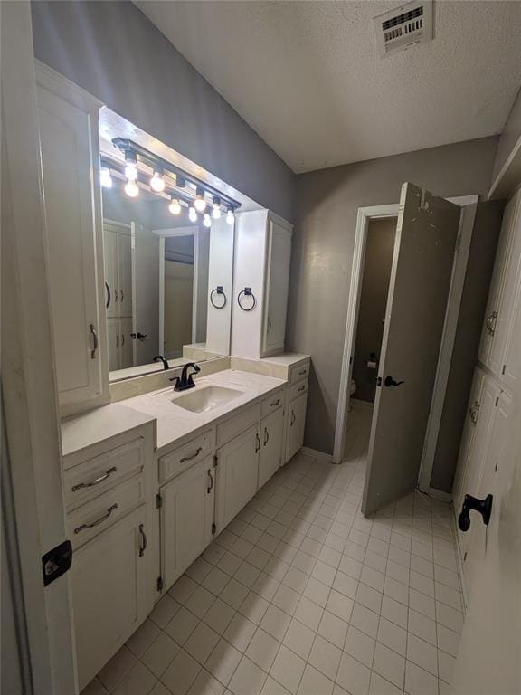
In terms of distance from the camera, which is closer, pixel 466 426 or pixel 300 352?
pixel 466 426

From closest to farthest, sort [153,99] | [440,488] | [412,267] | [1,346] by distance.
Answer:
1. [1,346]
2. [153,99]
3. [412,267]
4. [440,488]

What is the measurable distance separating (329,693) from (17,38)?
6.25 ft

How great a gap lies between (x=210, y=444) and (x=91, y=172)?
126 centimetres

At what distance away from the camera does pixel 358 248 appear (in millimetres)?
2195

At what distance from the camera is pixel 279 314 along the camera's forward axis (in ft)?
8.00

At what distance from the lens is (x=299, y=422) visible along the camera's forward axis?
2477 millimetres

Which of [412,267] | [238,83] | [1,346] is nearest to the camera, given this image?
[1,346]

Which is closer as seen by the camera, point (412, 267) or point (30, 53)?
point (30, 53)

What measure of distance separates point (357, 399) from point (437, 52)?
3.42 metres

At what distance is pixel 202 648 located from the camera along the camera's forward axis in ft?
3.72

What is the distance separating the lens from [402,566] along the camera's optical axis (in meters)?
1.55

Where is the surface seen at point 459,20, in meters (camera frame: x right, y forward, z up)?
(0.79, 1.10, 1.30)

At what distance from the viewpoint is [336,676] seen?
107 centimetres

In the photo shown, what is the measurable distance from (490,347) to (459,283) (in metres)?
0.54

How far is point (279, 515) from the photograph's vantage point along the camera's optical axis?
6.12 ft

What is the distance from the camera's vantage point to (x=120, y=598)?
40.2 inches

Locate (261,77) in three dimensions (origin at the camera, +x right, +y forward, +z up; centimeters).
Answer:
(1, 141, 138)

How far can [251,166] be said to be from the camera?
1.84m

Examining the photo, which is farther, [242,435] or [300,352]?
[300,352]

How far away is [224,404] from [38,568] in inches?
44.8

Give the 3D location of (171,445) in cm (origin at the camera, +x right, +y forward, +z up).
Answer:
(-37, 115, -41)

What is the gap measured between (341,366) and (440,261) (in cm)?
104
